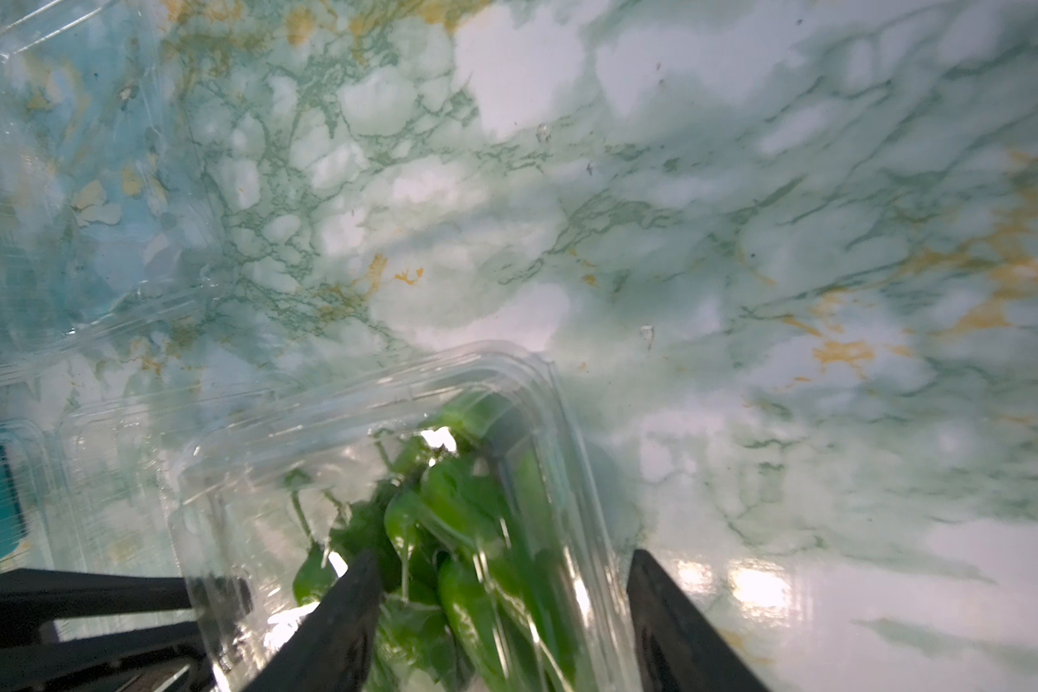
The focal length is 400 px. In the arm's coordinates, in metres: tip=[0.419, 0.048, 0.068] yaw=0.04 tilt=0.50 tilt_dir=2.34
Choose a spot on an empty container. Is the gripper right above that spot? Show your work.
Empty container: pixel (42, 184)
Spot straight below the gripper: (542, 480)
Error right in the image ≈ -0.313 m
Error up in the image ≈ 0.129 m
Image right, in the arm's axes = (cos(yaw), sin(yaw)) = (cos(0.04), sin(0.04)) = (0.999, 0.040)
Image up, in the arm's axes = (-sin(yaw), cos(yaw)) = (-0.040, 0.999)
Move = error right × image right + error up × image up = -0.313 × (0.999, 0.040) + 0.129 × (-0.040, 0.999) = (-0.318, 0.116) m
Target = tip + move = (0.419, 0.048) + (-0.318, 0.116) = (0.101, 0.164) m
Length of the move = √((-0.318)² + 0.116²) = 0.338 m
Lined up (within 0.02 m)? 0.338 ≥ 0.02, so no
